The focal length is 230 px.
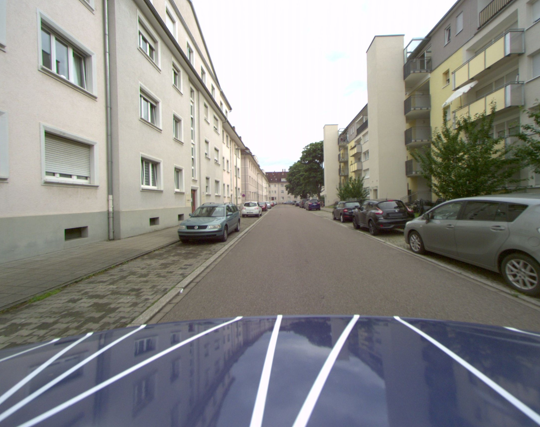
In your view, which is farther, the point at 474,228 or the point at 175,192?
the point at 175,192

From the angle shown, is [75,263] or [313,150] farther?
[313,150]

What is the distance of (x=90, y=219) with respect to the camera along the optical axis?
314 inches

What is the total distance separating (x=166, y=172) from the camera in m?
12.3

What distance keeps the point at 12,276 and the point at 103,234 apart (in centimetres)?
336

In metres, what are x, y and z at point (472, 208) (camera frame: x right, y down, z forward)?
(4.22, -0.11, 4.51)

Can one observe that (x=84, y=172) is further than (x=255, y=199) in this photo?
No

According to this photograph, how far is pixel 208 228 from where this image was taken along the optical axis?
8222 mm

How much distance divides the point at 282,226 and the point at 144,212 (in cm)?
752

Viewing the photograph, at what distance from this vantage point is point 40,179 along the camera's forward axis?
640cm

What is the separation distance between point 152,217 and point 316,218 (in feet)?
42.8

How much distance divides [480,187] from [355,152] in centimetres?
2658

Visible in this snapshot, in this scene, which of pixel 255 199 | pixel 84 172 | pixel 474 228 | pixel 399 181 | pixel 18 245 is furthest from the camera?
pixel 255 199

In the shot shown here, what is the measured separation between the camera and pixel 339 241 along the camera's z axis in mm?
8732

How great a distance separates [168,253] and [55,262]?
273 centimetres

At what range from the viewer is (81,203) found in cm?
768

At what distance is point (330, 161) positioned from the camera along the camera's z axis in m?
43.7

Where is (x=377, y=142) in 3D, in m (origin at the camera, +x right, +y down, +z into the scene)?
(9.89, -6.42, 19.92)

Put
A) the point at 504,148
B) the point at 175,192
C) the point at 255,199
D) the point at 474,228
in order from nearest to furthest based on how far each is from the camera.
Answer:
1. the point at 474,228
2. the point at 504,148
3. the point at 175,192
4. the point at 255,199

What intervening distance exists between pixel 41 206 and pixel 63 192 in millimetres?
730

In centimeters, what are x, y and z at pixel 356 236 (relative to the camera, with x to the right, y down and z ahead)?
(391, 101, 1011)

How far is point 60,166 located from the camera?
7.15 m

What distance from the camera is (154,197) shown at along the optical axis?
11.2 m
